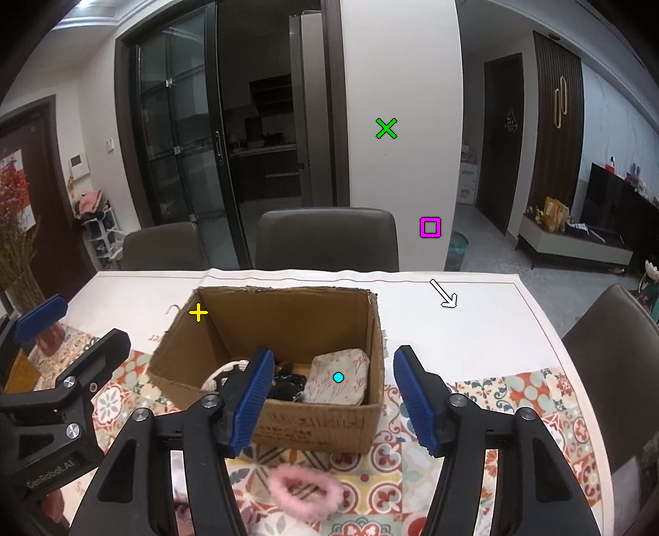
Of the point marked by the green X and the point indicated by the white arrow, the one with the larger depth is the point marked by the green X.
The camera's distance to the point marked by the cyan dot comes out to 29.9 centimeters.
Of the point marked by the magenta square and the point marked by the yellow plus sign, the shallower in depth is the point marked by the yellow plus sign.
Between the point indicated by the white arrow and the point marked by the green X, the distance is 99.2 centimeters.
